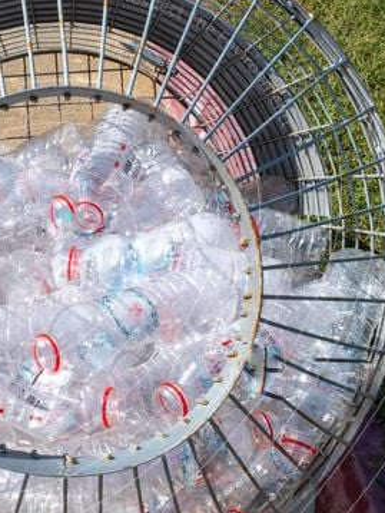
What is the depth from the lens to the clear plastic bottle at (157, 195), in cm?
264.3
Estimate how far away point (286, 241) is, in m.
2.775
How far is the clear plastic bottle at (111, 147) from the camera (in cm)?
277.5
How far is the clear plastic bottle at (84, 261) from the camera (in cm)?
245.7
